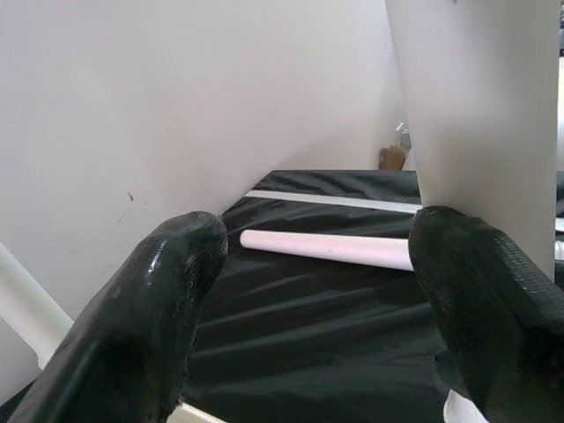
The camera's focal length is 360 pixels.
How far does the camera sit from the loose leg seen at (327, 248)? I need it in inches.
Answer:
Roughly 17.7 inches
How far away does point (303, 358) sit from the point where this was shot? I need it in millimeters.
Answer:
Roughly 363 millimeters
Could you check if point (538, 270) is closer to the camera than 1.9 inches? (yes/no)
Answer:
No
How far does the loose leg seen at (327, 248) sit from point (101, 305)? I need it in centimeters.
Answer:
Roughly 40.1 centimeters
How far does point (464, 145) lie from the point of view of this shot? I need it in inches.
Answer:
Roughly 3.2 inches
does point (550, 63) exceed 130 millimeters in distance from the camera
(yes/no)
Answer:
No
